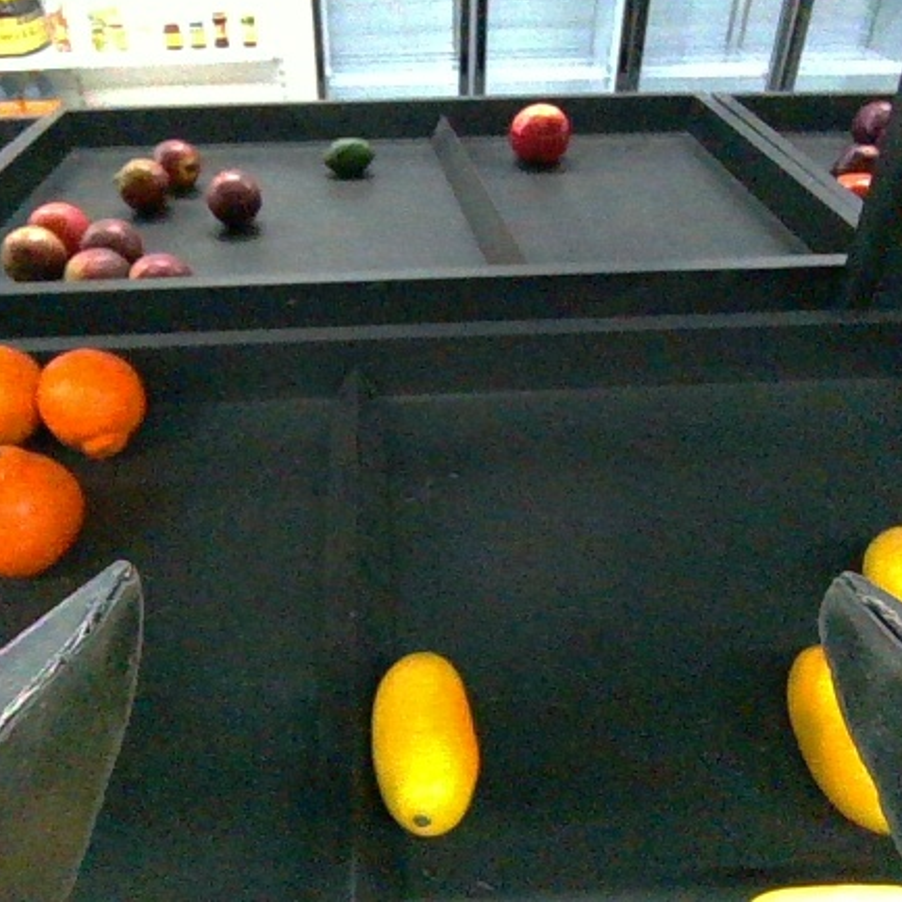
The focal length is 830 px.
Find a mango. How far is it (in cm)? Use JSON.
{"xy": [423, 740], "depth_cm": 46.9}
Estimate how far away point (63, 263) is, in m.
1.041
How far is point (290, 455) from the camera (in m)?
0.783
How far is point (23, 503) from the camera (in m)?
0.613
